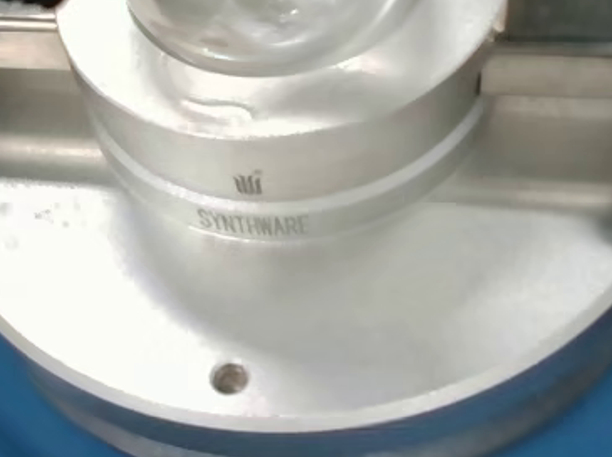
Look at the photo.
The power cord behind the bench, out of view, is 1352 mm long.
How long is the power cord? 1352 mm
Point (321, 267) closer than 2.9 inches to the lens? no
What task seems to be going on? A glass flask seems to be being placed in or lifted from a metal holder.
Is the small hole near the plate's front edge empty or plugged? The small hole looks empty.
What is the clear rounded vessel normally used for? Holding or heating liquids
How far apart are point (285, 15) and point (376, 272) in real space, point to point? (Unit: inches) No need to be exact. roughly 2 inches
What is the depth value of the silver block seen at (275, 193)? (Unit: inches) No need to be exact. roughly 7 inches
